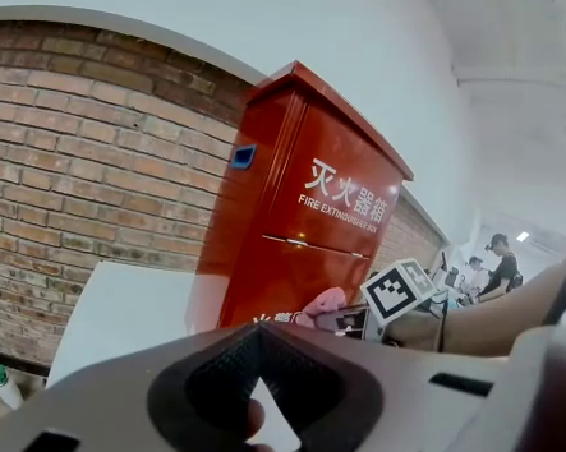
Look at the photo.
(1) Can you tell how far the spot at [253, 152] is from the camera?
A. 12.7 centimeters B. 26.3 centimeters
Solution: B
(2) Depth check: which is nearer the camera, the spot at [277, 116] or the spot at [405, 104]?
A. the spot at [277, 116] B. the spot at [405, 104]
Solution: A
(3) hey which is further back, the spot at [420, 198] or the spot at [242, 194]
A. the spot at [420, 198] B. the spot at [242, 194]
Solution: A
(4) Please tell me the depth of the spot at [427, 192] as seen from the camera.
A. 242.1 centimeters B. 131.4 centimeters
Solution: B
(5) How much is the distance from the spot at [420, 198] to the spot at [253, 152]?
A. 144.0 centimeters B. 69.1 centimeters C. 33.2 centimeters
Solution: A
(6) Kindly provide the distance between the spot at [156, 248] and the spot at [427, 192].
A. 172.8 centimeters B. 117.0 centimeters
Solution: A
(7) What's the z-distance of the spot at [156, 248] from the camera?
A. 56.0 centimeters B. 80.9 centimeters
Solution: A
